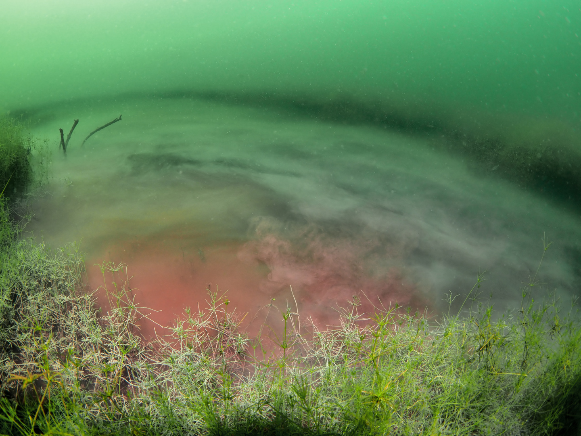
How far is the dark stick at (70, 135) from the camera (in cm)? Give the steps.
Endpoints: (77, 119), (63, 150)
Actual size ~ 16.8 cm
Size in the image = sqrt((77 - 63)**2 + (150 - 119)**2) = 34 px
Focal length ~ 390 px
Distance = focal length * actual size / size in the image = 390 * 16.8 / 34 = 192.7 cm
